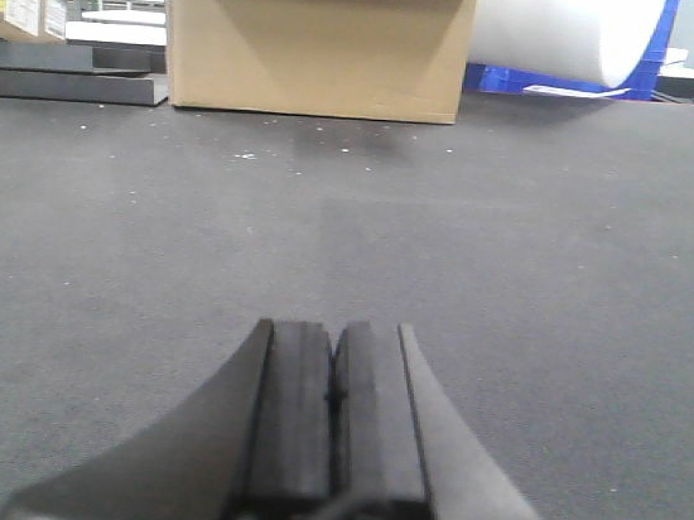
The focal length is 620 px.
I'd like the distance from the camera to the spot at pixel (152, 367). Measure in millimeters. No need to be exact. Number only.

344

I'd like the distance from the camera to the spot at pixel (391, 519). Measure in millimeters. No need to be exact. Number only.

71

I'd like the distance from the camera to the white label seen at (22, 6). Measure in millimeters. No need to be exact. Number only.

920

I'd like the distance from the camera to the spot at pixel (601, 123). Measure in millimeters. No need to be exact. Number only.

1086

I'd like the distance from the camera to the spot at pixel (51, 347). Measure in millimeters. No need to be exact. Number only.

352

